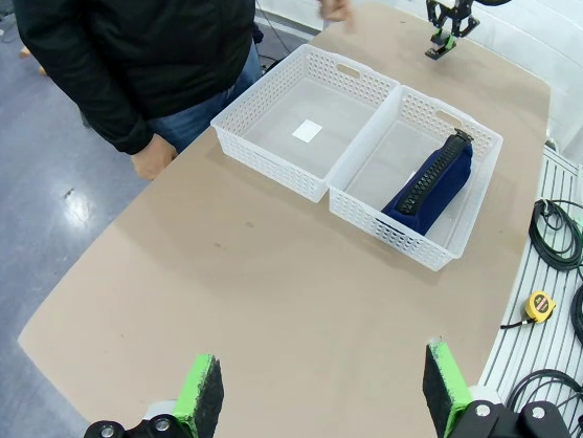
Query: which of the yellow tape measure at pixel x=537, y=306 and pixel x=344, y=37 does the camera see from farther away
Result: Pixel x=344, y=37 sits farther back.
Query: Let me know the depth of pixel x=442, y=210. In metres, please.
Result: Close to 0.573 m.
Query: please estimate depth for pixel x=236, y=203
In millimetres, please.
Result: The depth is 590 mm.
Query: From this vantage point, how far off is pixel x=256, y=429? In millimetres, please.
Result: It's 418 mm away.
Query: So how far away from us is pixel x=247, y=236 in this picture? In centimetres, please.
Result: Roughly 56.1 cm.
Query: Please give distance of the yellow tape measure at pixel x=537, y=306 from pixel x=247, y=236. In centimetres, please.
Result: Roughly 57.7 cm in a straight line.
